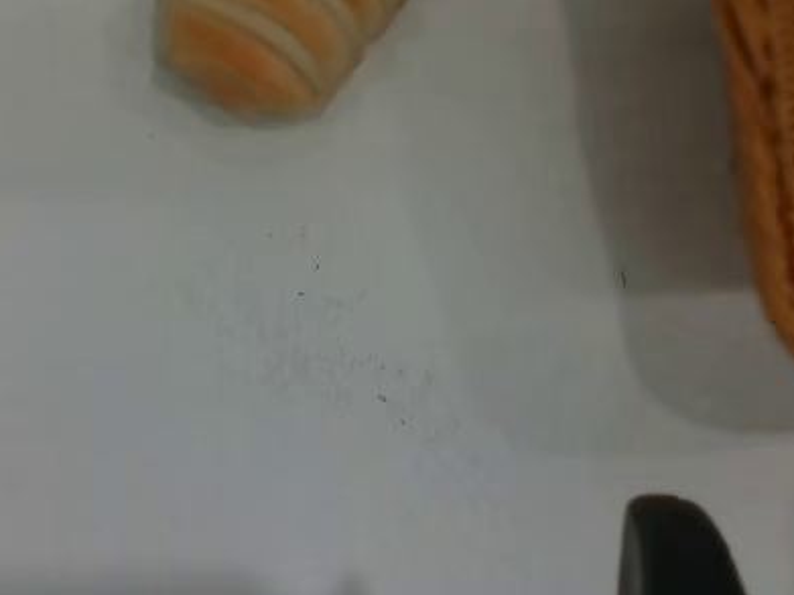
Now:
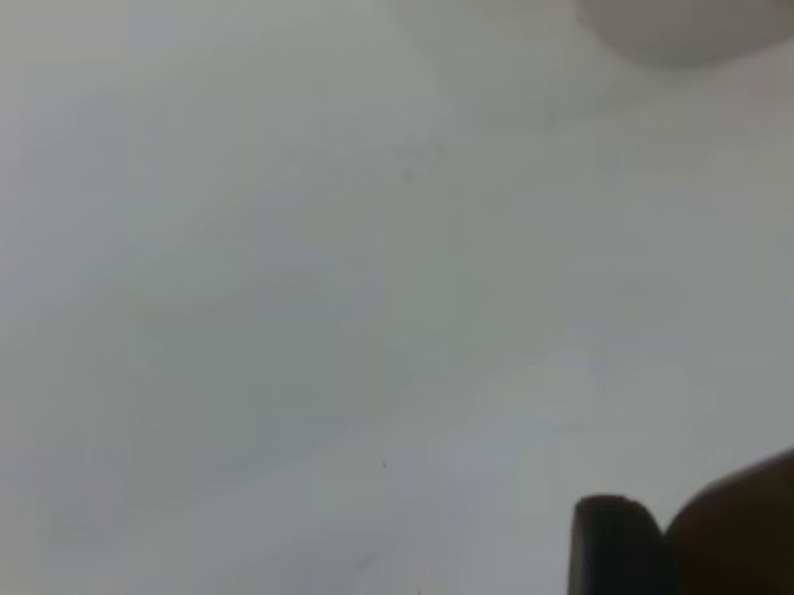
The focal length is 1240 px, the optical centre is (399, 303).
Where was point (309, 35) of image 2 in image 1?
[321, 188]
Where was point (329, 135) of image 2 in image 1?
[309, 322]
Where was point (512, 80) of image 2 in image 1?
[532, 323]
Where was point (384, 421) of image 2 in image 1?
out of view
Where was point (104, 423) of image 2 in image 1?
out of view
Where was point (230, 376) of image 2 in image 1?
out of view
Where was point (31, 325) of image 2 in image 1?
out of view
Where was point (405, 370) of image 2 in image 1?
out of view
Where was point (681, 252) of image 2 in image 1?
out of view
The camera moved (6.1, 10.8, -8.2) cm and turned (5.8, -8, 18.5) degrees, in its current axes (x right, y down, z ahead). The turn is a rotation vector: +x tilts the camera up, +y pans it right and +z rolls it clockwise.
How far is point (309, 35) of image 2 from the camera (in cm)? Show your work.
Match in image 1: (321, 188)
Lens distortion: small
Corrected for the turn = (321, 188) rotated by (-5.8, 8, -18.5) degrees = (479, 315)
Disparity in y = 315 - 35 = 280 px
Pixels from centre = 315 - 303 = 12 px
Depth = (focal length × move down - pixels from centre × move ahead) / disparity = (1240 × 10.8 - 12 × (-8.2)) / 280 = (13392 - (-98.4)) / 280 = 13490.4 / 280 = 48.2 cm
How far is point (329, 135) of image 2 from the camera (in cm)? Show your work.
Match in image 1: (309, 322)
Lens distortion: small
Corrected for the turn = (309, 322) rotated by (-5.8, 8, -18.5) degrees = (511, 446)
Disparity in y = 446 - 135 = 311 px
Pixels from centre = 446 - 303 = 143 px
Depth = (focal length × move down - pixels from centre × move ahead) / disparity = (1240 × 10.8 - 143 × (-8.2)) / 311 = (13392 - (-1172.6)) / 311 = 14564.6 / 311 = 46.8 cm
